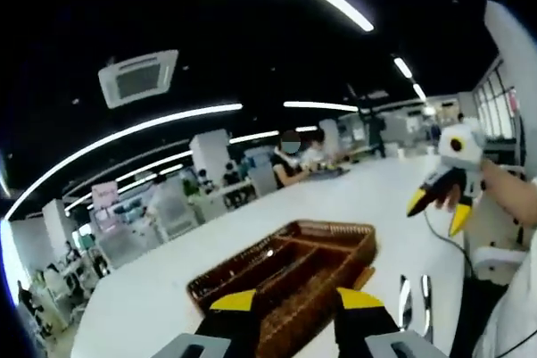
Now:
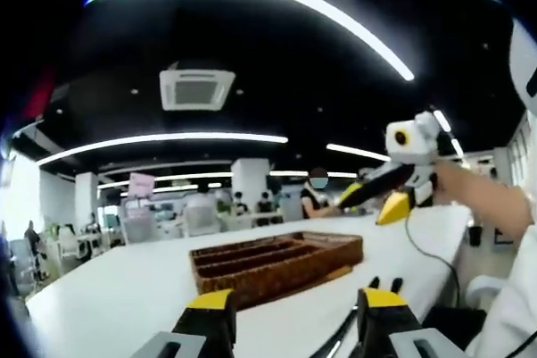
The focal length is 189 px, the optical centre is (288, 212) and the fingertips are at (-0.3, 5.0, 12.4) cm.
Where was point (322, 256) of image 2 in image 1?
[345, 268]
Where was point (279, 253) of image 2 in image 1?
[293, 270]
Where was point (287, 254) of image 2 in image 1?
[304, 272]
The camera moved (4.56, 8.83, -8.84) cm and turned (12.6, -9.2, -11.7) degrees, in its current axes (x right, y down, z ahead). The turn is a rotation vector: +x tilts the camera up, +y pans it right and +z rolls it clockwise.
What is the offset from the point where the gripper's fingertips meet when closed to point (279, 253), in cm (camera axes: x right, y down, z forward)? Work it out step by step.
Match in image 1: (293, 270)
Lens distortion: small
With the camera's turn undone = (293, 270) rotated by (-12.6, 9.2, 11.7) degrees = (308, 324)
Shift in y = 324 - 253 = 71 px
Pixels from centre = 324 - 212 = 112 px
Depth = (focal length * move down - pixels from centre * move ahead) / shift = (189 * 8.83 - 112 * (-8.84)) / 71 = (1668.87 - (-990.08)) / 71 = 2658.95 / 71 = 37.4 cm
Right of the camera = (x - centre x) * depth / focal length = (279 - 288) * 37.4 / 189 = -1.8 cm
Down from the camera = (y - centre y) * depth / focal length = (253 - 212) * 37.4 / 189 = 8.1 cm
Offset = (right, down, depth) - fingertips = (-1.8, 8.1, 37.4) - (-0.3, 5.0, 12.4) = (-1.5, 3.1, 25.0) cm
Between the fingers? no
